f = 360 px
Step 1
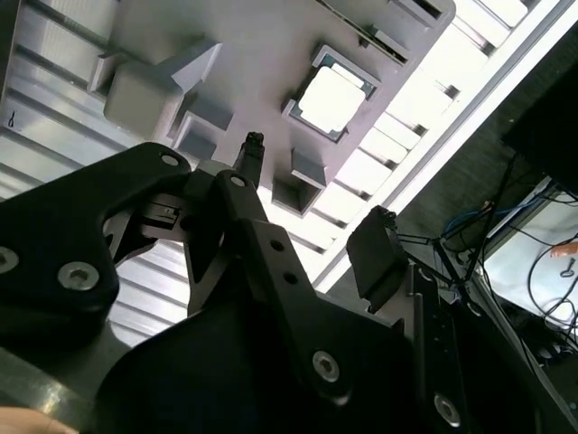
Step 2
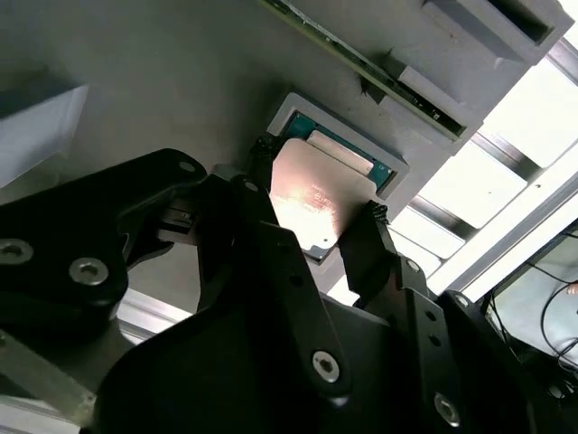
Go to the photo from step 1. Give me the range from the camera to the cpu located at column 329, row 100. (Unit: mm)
285
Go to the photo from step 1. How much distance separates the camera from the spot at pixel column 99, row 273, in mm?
64
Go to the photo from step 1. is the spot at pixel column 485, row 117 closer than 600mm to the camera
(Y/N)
Y.
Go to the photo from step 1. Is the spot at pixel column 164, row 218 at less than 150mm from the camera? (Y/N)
Y.
